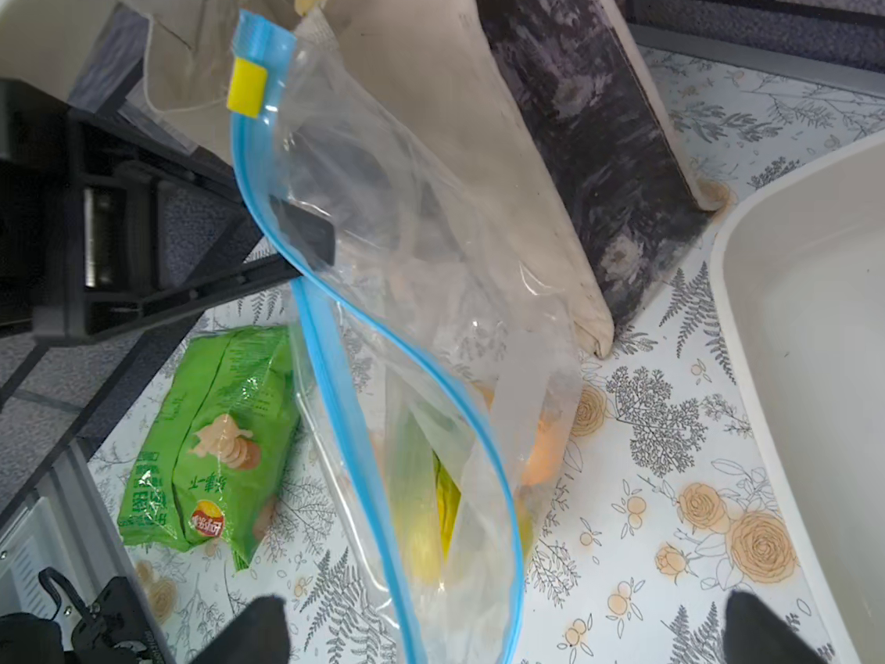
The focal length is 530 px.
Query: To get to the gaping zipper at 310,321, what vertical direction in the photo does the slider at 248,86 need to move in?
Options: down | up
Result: down
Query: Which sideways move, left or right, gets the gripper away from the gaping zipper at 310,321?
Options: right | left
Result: right
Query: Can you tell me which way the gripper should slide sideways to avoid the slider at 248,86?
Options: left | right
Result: right
